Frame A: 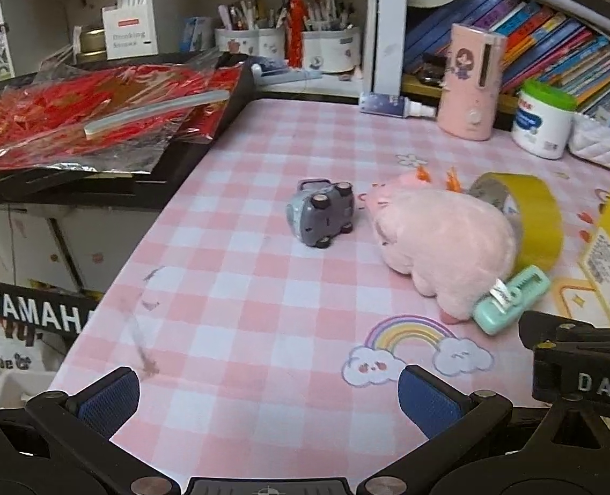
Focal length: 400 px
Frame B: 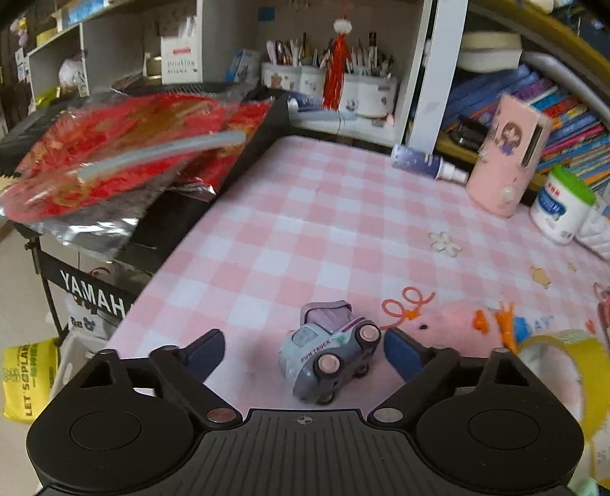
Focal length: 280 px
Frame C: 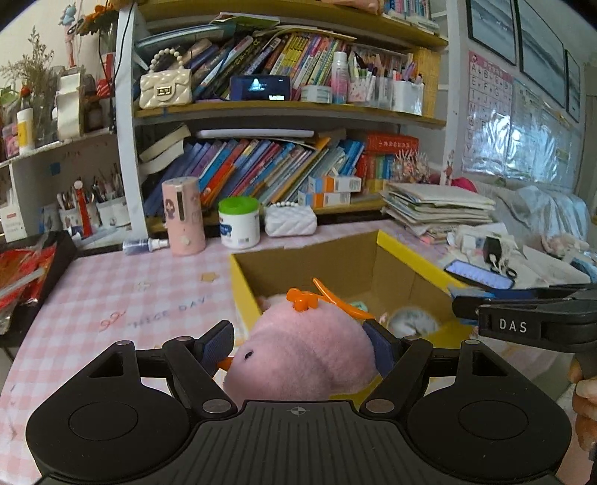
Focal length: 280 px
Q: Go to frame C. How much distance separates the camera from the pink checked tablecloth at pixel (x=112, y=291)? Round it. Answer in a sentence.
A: The distance between the lens and the pink checked tablecloth at pixel (x=112, y=291) is 18 inches.
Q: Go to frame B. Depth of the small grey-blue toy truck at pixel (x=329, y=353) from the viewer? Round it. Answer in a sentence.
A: From where the picture was taken, the small grey-blue toy truck at pixel (x=329, y=353) is about 5 inches away.
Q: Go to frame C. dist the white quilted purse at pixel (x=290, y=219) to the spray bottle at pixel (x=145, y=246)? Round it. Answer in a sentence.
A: The straight-line distance between the white quilted purse at pixel (x=290, y=219) and the spray bottle at pixel (x=145, y=246) is 14 inches.
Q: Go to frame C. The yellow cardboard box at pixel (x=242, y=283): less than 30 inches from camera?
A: yes
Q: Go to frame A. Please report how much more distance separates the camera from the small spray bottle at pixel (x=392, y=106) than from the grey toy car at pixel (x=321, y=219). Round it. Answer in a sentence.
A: The range offset of the small spray bottle at pixel (x=392, y=106) beyond the grey toy car at pixel (x=321, y=219) is 10 inches.
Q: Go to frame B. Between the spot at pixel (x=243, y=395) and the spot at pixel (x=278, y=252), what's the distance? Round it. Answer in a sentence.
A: distance from the spot at pixel (x=243, y=395) to the spot at pixel (x=278, y=252) is roughly 5 inches
